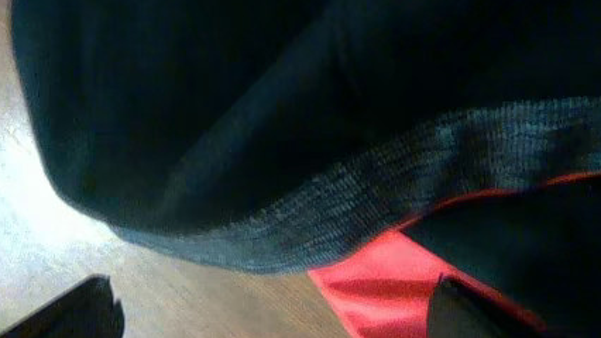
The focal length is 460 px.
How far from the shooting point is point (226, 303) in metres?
0.201

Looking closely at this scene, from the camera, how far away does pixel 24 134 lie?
245mm

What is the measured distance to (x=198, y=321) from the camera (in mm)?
209

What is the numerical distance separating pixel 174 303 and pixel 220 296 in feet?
0.092

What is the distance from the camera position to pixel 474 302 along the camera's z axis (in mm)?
83

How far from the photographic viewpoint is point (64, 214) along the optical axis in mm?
239

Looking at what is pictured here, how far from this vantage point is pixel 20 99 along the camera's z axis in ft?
0.791

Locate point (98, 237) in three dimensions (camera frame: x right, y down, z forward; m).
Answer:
(-0.103, 0.035, 0.230)

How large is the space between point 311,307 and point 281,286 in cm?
1.4

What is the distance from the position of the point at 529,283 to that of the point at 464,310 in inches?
1.66

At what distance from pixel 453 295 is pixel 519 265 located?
38mm

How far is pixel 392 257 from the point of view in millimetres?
142

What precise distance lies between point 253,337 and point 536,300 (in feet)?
0.388

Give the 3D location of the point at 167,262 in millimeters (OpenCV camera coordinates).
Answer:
(-62, 43, 212)

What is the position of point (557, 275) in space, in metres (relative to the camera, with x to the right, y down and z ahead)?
(0.062, 0.025, 0.115)

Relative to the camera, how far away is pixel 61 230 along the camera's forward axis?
24.2cm

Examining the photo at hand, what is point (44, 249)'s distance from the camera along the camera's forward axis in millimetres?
251
